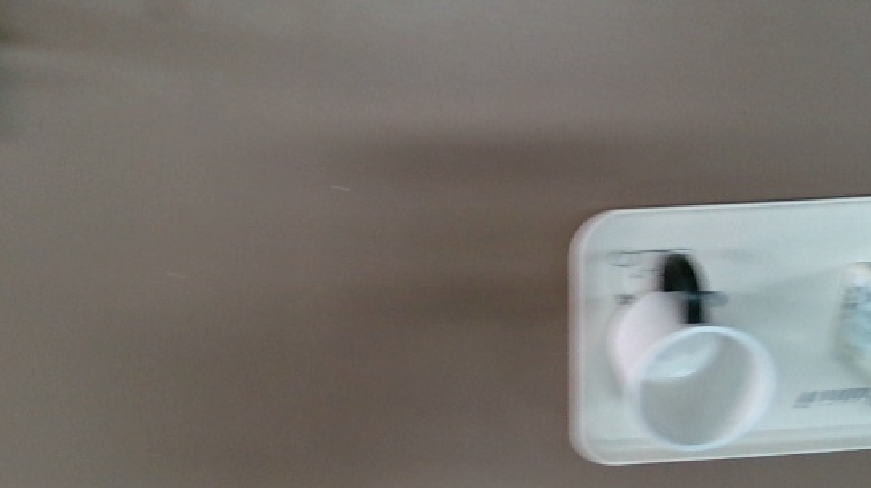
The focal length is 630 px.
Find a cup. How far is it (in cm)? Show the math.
Pixel: (698, 381)
Endpoints: (609, 330), (758, 420)
Size in the image = √((758 − 609)² + (420 − 330)²) = 174 px
Actual size ≈ 12.4 cm
Distance = focal length × actual size / size in the image = 630 × 12.4 / 174 = 44.9 cm
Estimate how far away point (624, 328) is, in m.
0.478
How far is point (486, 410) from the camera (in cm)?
51.0
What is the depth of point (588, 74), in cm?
42.0
